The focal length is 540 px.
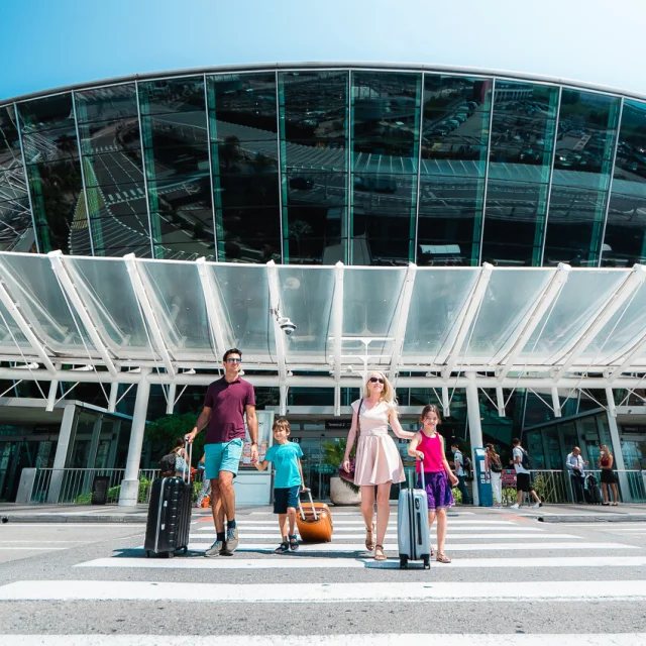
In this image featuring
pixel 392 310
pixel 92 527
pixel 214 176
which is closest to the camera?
pixel 92 527

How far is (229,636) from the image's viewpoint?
2.59 m

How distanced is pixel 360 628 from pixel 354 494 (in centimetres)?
1394

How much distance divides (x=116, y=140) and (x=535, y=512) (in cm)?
2001

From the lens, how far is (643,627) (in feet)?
9.21

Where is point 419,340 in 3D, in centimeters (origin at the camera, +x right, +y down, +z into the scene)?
(276, 51, 1534)

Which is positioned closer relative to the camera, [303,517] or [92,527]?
[303,517]

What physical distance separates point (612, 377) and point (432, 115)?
11.8 m

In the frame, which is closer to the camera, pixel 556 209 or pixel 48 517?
pixel 48 517

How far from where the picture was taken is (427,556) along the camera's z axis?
15.5 ft

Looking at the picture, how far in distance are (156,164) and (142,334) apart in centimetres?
955

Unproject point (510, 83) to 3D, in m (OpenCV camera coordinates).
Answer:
(7.36, -9.43, 21.05)

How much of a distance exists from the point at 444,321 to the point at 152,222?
44.2 feet

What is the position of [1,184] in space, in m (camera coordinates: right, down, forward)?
(-13.75, -5.94, 22.89)

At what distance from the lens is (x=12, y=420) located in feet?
82.9

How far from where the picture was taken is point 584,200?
22.2 metres

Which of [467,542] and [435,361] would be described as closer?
[467,542]

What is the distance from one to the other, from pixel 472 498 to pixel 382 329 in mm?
6348

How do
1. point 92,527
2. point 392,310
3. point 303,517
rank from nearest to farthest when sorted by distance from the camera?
point 303,517
point 92,527
point 392,310

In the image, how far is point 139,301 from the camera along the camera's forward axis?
44.5 feet

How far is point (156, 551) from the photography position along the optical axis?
16.4 ft

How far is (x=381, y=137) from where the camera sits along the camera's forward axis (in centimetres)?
2117

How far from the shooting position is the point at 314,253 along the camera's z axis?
2247cm
